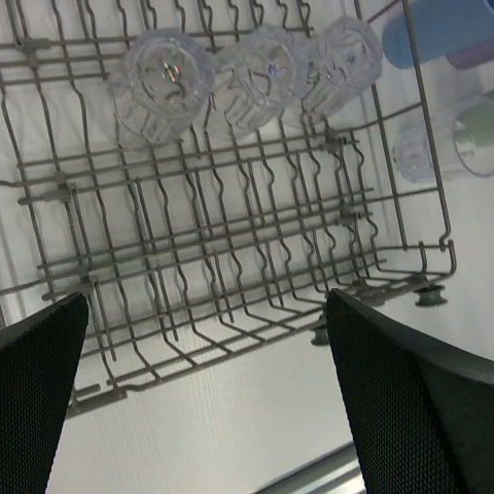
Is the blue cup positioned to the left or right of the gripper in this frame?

right

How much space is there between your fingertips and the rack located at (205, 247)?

24.7 cm

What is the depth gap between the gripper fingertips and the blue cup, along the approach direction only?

34.1 cm

